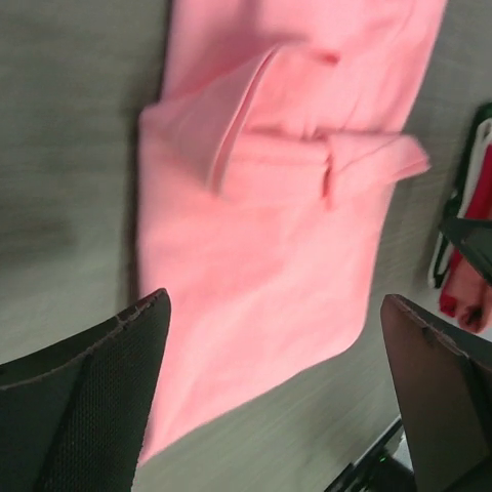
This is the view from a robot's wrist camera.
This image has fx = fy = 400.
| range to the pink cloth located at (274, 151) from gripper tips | 71 mm. |
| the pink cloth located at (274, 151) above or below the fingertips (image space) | Above. |
